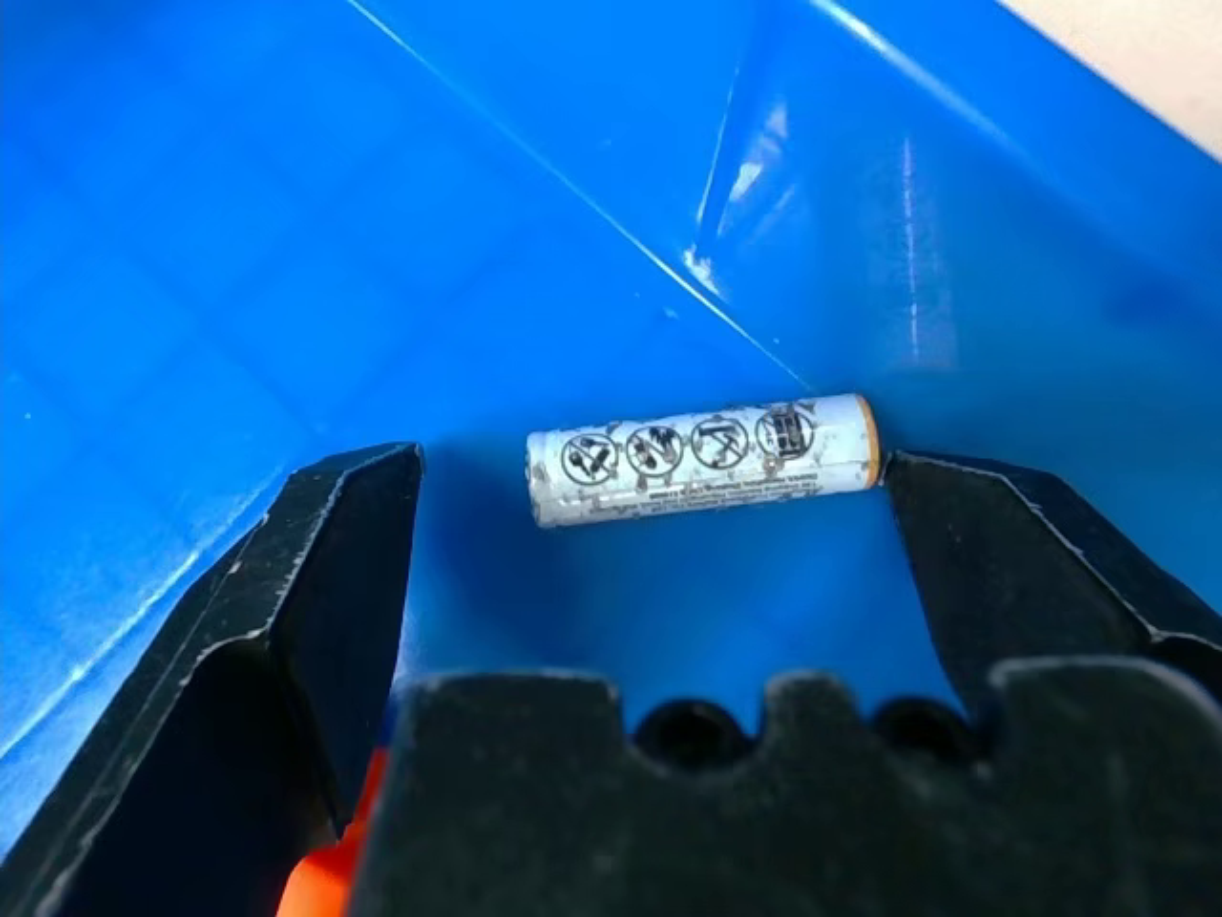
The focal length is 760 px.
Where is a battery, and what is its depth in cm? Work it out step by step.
Position in the image: (697, 461)
Opposite edges: (528, 482), (877, 440)
Apparent size = √((877 − 528)² + (482 − 440)²) = 352 px
Real size ≈ 4.6 cm
Depth = focal length × real size ÷ apparent size = 760 × 4.6 ÷ 352 = 9.9 cm
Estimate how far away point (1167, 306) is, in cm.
7.9
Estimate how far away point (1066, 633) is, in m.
0.07
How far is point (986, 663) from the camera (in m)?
0.08
